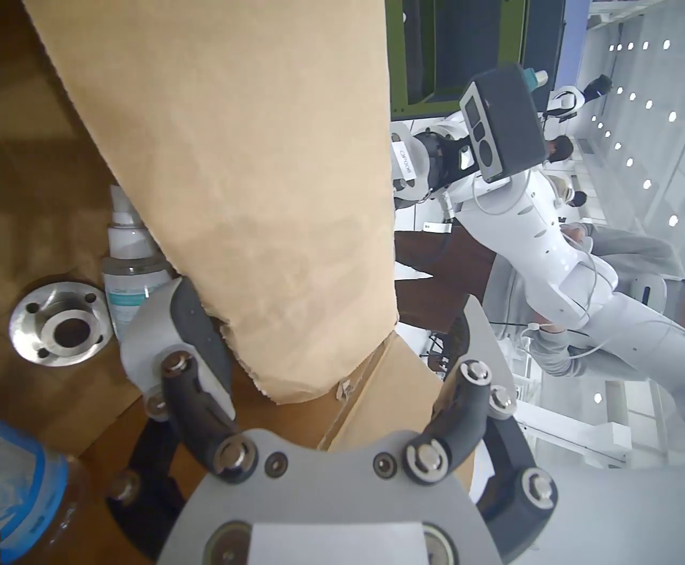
Question: Am I right that the surface at (319, 287) is closer to the camera than the surface at (462, 339), or not?
Answer: no

Question: The surface at (319, 287) from the surface at (549, 42), distance? Round it.
Answer: 54 inches

Question: Need depth of the surface at (331, 345) from the camera. Round it.
Answer: 7 inches

Question: How far is the surface at (418, 325) from me, looking through this camera? Round it.
Answer: 36 inches

Question: Please tell me whether the surface at (549, 42) or the surface at (501, 191) is farther from the camera.
Answer: the surface at (549, 42)

Question: distance from the surface at (462, 339) to the surface at (485, 153)? Round it.
Answer: 6 inches

Question: Find the depth of the surface at (485, 153). Round it.
Answer: 7 inches

